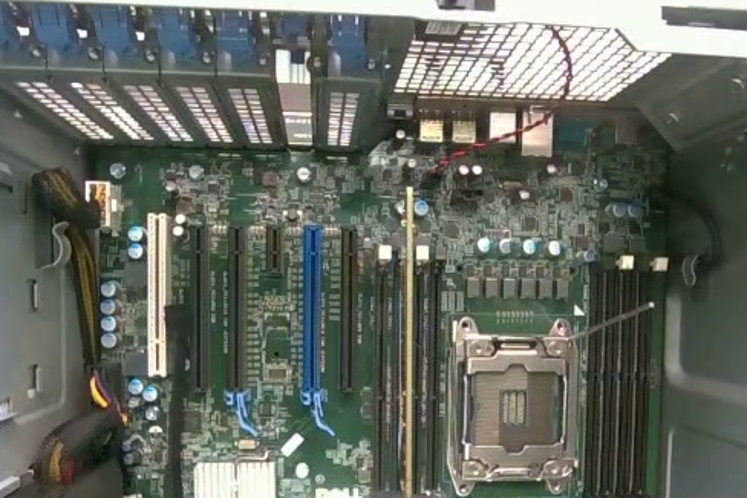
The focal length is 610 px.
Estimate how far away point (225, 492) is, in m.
0.33
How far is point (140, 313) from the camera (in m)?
0.33
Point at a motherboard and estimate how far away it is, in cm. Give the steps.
Position in the image: (518, 287)
Endpoints: (124, 378), (661, 331)
Span in the image = √((661 - 124)² + (378 - 331)²) = 539 px
Actual span ≈ 30.9 cm
Depth = focal length · actual span / span in the image = 610 · 30.9 / 539 = 35.0 cm
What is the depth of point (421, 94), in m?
0.30
